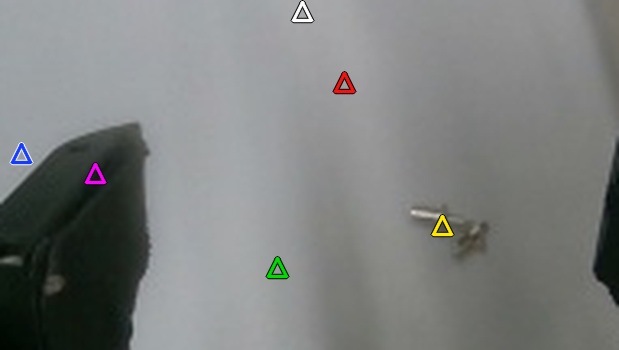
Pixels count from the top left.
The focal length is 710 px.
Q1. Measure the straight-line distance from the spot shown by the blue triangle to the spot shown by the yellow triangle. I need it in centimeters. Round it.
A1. approx 14 centimeters

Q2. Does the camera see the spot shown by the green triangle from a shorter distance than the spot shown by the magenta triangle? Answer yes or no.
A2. no

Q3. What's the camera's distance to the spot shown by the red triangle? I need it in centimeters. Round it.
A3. Somewhere near 23 centimeters.

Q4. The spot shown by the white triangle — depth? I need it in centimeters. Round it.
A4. About 24 centimeters from the camera.

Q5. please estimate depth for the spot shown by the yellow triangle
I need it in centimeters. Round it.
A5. Maybe 23 centimeters.

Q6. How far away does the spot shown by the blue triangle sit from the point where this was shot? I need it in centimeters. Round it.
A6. Estimated at 22 centimeters.

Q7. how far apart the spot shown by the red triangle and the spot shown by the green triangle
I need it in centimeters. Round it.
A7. That's roughly 7 centimeters.

